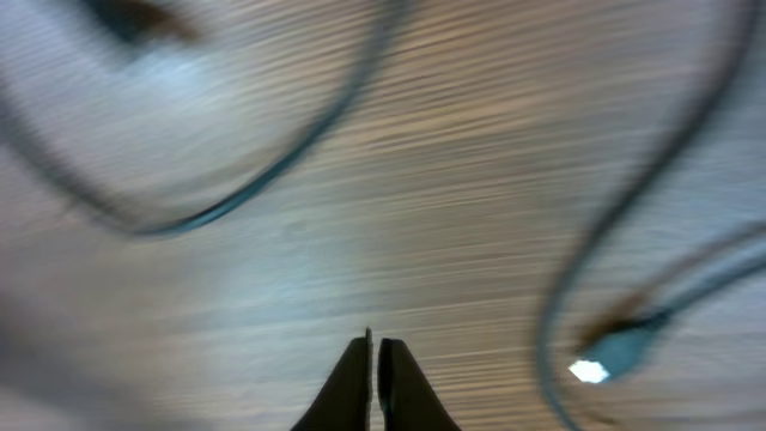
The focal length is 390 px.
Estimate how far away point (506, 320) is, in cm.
19.2
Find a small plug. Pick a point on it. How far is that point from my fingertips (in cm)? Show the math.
Where the fingertips would meet: at (378, 357), depth ≈ 9.5 cm
Small plug: at (613, 354), depth ≈ 19.3 cm
Forward = object depth - fingertip depth = 19.3 - 9.5 = 9.8 cm
Right of the fingertips ≈ 11.8 cm
Down from the fingertips ≈ 3.6 cm
Total distance = √(forward² + right² + down²) = √(9.8² + 11.8² + 3.6²) = 15.8 cm
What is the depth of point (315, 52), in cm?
14.0
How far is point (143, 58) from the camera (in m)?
0.147
